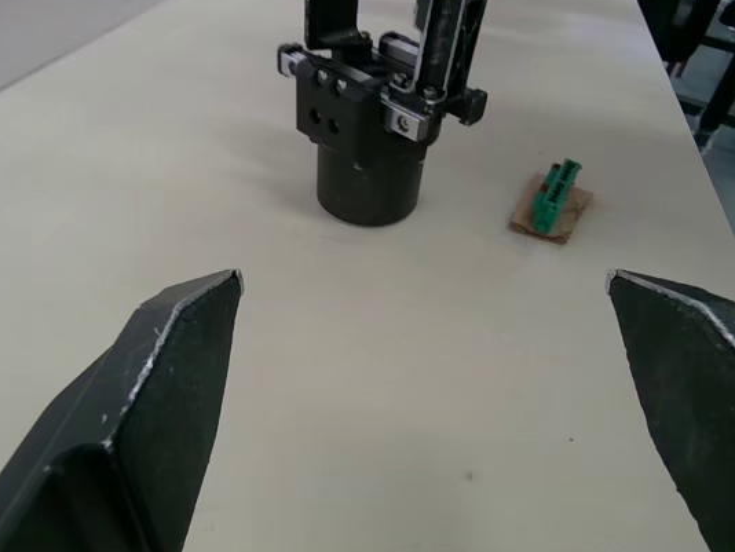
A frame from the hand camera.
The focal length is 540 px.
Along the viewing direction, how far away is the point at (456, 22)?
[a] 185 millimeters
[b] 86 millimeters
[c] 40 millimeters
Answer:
a
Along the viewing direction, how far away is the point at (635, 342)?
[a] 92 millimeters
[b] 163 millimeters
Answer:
a
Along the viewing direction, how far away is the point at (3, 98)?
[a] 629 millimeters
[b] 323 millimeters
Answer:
b
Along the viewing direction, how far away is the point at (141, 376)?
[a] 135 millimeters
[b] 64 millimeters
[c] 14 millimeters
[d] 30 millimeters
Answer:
b
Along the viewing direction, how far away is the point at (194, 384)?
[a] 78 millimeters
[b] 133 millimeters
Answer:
a
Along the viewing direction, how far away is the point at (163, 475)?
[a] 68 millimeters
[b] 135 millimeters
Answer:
a
